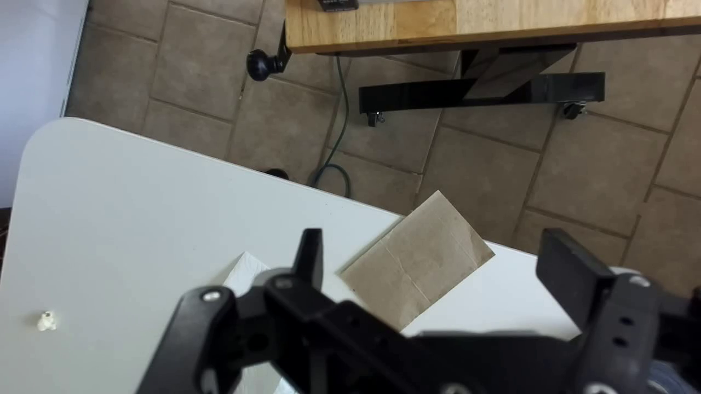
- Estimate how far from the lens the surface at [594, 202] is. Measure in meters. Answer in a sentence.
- The surface at [594, 202] lies at roughly 1.32 m from the camera.
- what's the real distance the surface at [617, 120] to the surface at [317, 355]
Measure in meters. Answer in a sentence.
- The direct distance between the surface at [617, 120] and the surface at [317, 355] works out to 1.49 m.
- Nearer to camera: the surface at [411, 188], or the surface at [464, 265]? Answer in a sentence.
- Between the surface at [411, 188] and the surface at [464, 265], the one that comes first in depth is the surface at [464, 265].
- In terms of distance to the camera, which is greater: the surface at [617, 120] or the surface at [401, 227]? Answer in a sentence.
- Of the surface at [617, 120] and the surface at [401, 227], the camera is farther from the surface at [617, 120].
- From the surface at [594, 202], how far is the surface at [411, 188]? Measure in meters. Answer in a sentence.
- The actual distance between the surface at [594, 202] and the surface at [411, 188] is close to 0.60 m.
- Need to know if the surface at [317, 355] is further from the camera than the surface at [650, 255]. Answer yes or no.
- no
